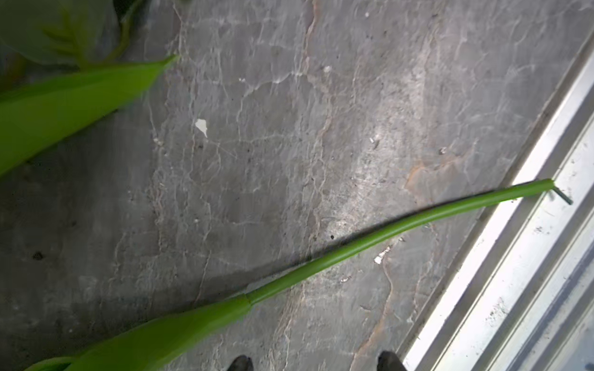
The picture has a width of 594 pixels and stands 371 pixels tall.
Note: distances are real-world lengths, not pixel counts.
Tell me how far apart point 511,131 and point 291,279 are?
0.375 feet

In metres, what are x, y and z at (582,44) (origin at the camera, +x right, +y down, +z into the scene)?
(0.123, -0.057, 0.132)

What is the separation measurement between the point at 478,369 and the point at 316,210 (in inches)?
4.92

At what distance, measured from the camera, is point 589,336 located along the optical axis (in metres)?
0.16

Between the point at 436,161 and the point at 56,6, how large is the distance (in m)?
0.14

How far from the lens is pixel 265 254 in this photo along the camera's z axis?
0.14m

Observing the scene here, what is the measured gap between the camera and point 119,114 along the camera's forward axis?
0.392ft

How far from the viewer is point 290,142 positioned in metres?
0.13

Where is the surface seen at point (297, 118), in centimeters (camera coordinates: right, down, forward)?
(0.1, -2.4, 12.6)

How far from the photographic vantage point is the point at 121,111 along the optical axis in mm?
119

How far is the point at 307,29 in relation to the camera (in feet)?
0.39

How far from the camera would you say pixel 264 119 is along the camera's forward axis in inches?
4.92

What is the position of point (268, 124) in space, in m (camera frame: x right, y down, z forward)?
(-0.011, -0.022, 0.126)

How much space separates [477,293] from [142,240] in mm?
157

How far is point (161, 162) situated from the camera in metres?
0.12

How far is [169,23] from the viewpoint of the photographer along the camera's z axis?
0.12 m

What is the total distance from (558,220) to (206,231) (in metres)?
0.17

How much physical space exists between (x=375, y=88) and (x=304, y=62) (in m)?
0.03
